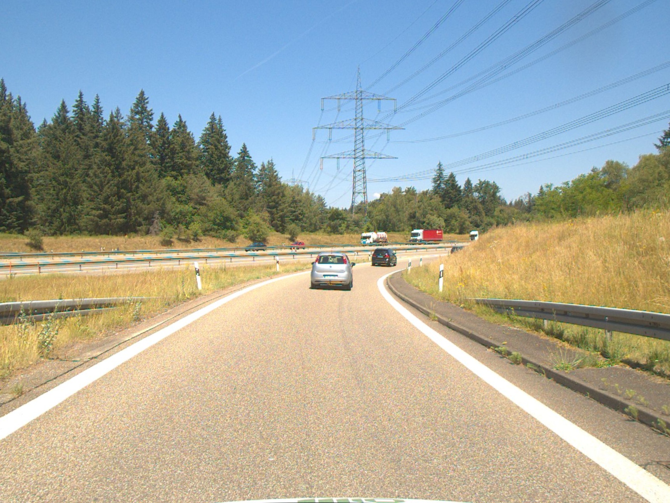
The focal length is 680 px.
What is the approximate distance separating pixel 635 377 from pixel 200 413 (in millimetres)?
5090

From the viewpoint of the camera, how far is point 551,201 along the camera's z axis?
54.7 m

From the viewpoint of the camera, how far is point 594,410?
7.03 m

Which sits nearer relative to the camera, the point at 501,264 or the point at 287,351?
the point at 287,351

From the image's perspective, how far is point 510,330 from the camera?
42.2 feet

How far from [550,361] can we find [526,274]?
1296 centimetres

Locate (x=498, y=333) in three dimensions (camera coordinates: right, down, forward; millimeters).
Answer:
(3009, 1440, 12513)

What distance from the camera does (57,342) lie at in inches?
376

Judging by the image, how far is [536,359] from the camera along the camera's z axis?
9754 mm

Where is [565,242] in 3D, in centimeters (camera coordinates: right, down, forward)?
(800, -28, 2370)

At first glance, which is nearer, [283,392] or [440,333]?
[283,392]

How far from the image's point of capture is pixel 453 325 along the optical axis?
576 inches

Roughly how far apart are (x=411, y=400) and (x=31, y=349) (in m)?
5.08

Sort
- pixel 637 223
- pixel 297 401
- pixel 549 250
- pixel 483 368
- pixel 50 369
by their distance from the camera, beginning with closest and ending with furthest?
pixel 297 401 → pixel 50 369 → pixel 483 368 → pixel 637 223 → pixel 549 250

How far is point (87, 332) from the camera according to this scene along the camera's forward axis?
1149 cm

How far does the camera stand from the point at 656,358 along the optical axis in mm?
8652

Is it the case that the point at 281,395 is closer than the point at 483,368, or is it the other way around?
the point at 281,395

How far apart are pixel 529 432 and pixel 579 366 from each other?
3336 millimetres

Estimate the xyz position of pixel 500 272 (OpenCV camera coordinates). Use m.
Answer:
(6.42, 0.77, 26.46)

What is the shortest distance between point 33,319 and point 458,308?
11.2 metres

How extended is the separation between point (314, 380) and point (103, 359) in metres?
3.22

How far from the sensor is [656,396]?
23.3 ft

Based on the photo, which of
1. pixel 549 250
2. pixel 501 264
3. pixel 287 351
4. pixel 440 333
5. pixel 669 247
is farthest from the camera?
pixel 501 264
